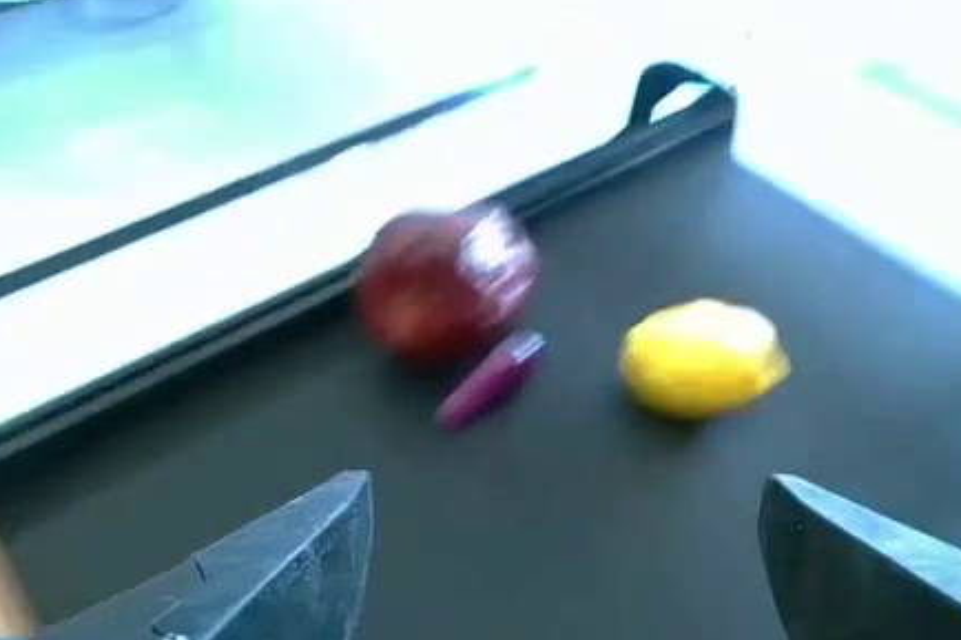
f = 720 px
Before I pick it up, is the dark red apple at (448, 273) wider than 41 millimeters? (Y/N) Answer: Y
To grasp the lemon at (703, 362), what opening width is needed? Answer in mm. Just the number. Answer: 75
